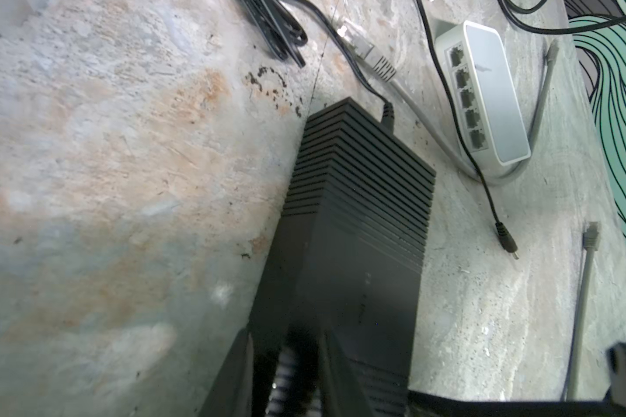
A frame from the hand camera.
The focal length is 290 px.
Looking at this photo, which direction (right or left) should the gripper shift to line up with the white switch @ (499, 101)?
Right

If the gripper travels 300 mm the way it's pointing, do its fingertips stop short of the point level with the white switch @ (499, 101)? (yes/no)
No

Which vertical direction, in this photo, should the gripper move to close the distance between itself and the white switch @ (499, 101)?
Up

